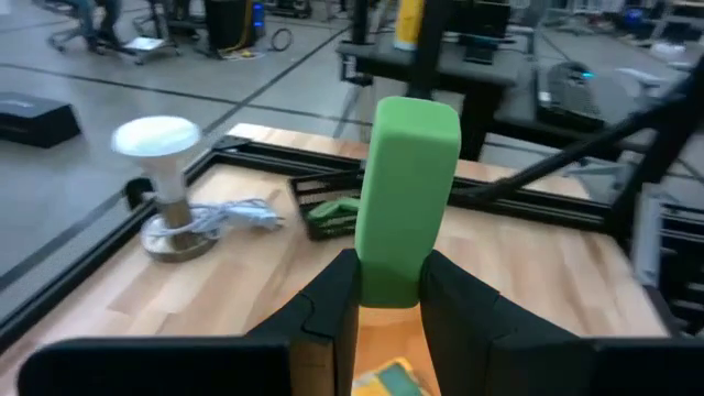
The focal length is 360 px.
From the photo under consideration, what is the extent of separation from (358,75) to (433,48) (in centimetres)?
48.6

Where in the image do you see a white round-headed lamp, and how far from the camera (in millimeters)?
[160, 165], 409 millimeters

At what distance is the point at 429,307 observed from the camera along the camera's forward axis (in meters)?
0.089

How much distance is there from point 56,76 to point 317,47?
9.089 ft

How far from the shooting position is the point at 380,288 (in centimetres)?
10.4

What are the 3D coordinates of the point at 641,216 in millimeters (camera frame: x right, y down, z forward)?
(436, 22, 536)

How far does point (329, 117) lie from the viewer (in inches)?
117.75

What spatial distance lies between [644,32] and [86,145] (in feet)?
20.177

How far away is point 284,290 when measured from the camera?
45.3 centimetres

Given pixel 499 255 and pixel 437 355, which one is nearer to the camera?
pixel 437 355

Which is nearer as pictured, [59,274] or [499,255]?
[59,274]

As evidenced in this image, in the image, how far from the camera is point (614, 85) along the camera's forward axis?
3.337ft

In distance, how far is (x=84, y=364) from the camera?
36mm

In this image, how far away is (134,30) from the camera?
159.32 inches

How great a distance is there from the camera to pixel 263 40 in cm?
457.9

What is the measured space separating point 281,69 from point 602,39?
13.795 feet

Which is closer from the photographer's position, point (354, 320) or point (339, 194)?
point (354, 320)

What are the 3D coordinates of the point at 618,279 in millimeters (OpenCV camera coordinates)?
(384, 114, 512)
